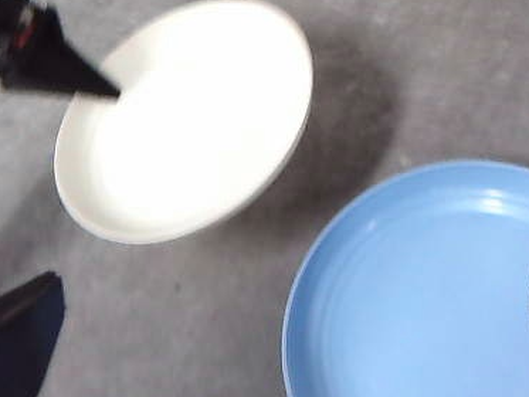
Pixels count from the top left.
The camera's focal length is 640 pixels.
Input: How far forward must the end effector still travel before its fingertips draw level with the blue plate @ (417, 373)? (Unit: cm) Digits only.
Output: 17.9
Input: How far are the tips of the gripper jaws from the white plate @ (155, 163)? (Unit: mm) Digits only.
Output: 354
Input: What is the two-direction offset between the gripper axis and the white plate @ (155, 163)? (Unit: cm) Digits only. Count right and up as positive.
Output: (-10.3, -11.3)
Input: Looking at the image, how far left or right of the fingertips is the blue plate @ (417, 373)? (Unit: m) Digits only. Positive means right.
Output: 0.066
